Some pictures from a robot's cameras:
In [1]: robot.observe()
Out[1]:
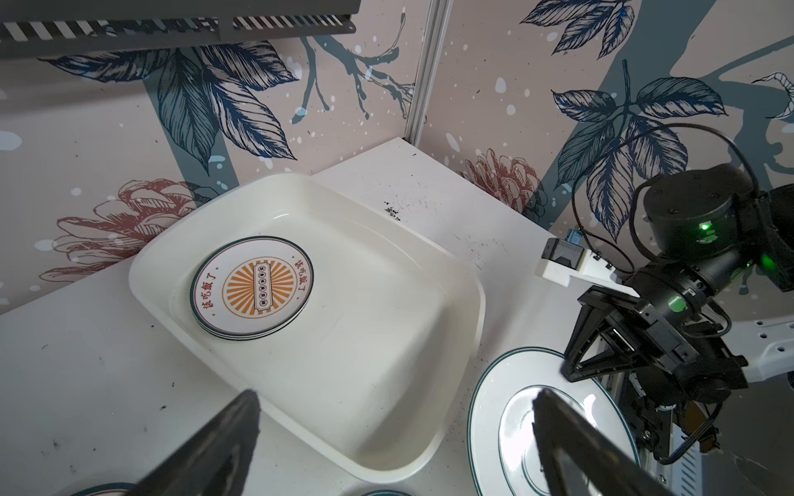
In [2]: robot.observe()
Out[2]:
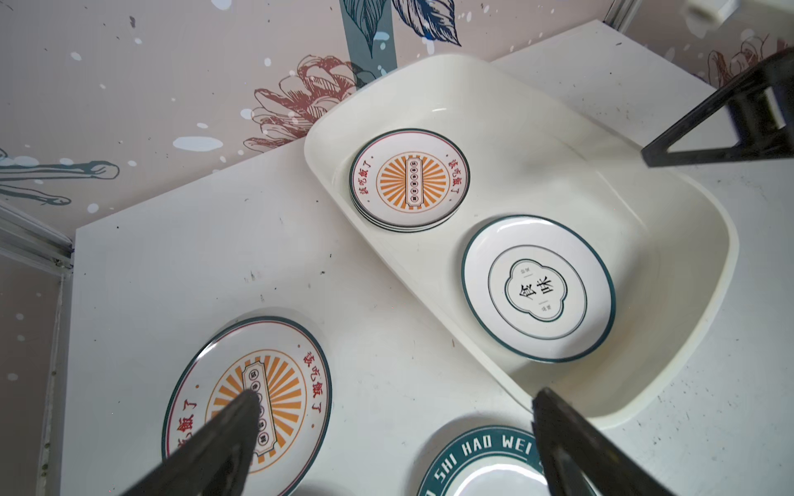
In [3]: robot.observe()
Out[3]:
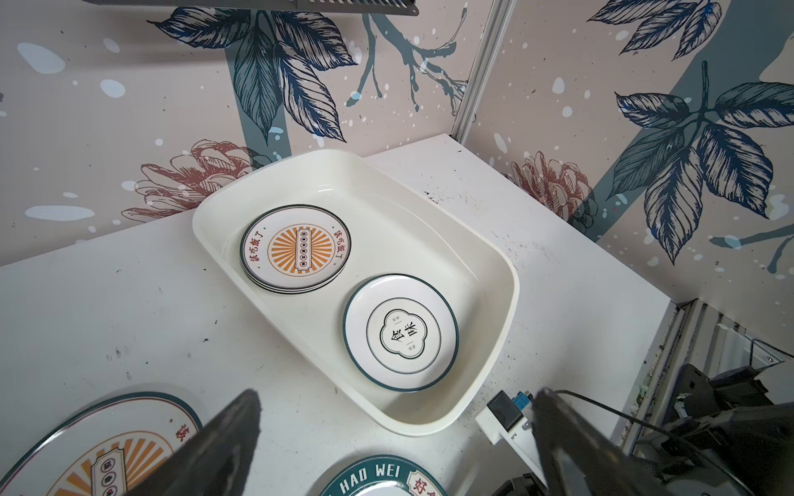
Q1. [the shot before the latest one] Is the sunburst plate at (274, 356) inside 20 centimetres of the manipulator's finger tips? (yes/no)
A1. No.

